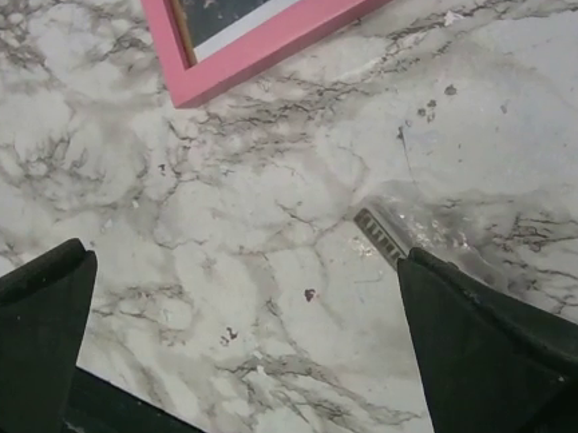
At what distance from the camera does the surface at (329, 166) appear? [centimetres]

Around 32.4cm.

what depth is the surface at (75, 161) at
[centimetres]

Close to 46.2cm.

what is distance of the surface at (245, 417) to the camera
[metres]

It's roughly 0.399m from the lens.

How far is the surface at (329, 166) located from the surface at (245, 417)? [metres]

The distance is about 0.205m.

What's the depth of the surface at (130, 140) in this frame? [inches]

16.5in from the camera.

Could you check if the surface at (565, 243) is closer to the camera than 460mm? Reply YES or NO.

YES.

